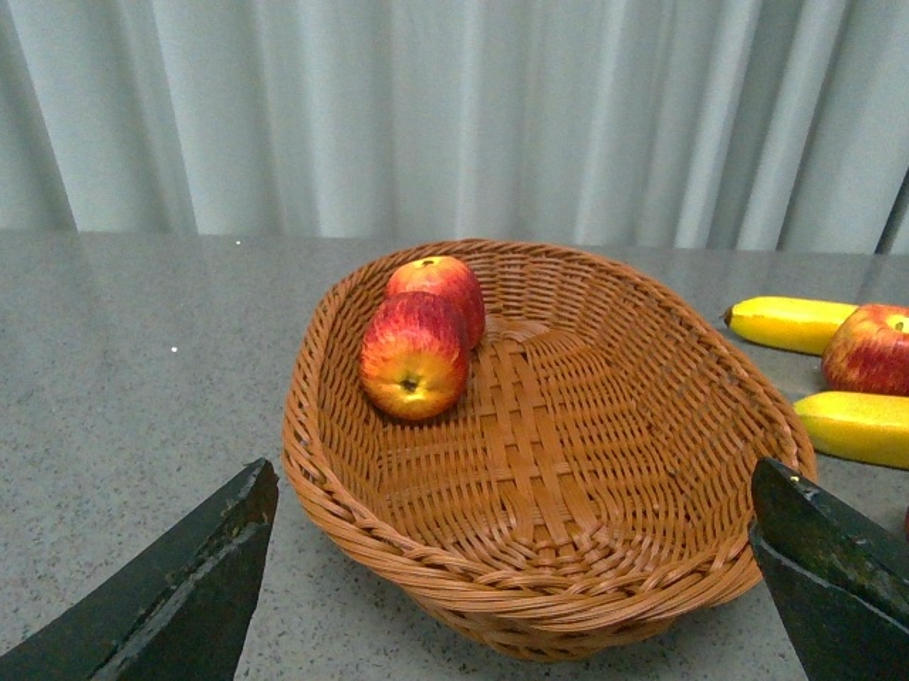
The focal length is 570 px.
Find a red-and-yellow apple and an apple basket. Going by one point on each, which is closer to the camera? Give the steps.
Red-and-yellow apple: at (415, 353), depth: about 31.3 cm
Apple basket: at (563, 514), depth: about 28.0 cm
Comparison: 28.0 < 31.3
Closer to the camera: apple basket
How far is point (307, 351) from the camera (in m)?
0.305
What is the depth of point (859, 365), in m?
0.366
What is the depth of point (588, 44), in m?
0.584
